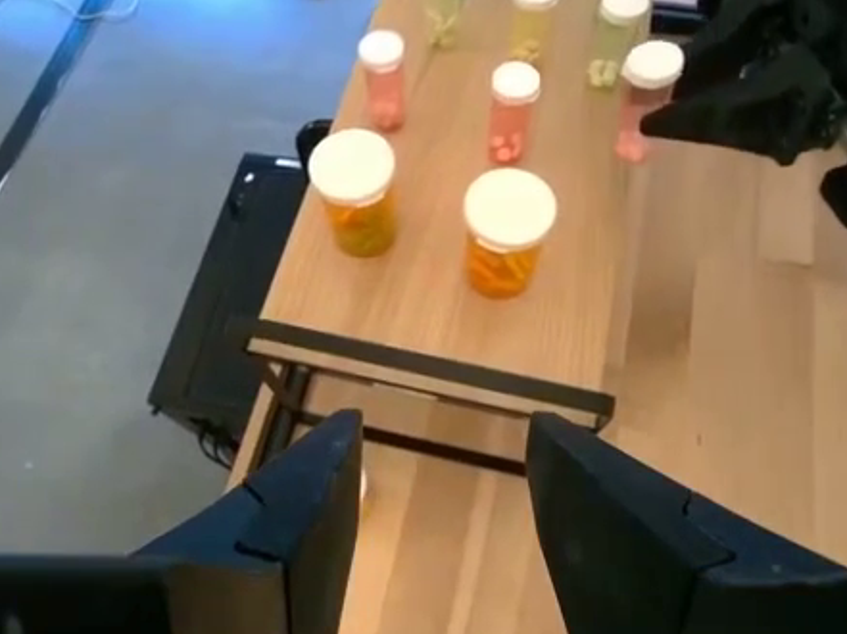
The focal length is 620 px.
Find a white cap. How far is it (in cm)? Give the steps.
Position in the image: (511, 200)
Edges: (465, 209), (556, 209)
Apparent size = 556 - 465 = 91 px
Actual size ≈ 4.6 cm
Distance = focal length × actual size / apparent size = 620 × 4.6 / 91 = 31.3 cm
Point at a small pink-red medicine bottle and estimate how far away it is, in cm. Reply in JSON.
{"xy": [379, 48], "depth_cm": 38.0}
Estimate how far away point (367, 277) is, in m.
0.378
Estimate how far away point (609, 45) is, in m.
0.417
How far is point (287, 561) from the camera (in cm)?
5.9
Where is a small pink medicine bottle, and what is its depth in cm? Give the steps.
Position in the image: (652, 68)
Edges: (617, 152), (664, 41)
Apparent size = √((664 - 617)² + (152 - 41)²) = 121 px
Actual size ≈ 6.4 cm
Distance = focal length × actual size / apparent size = 620 × 6.4 / 121 = 32.8 cm
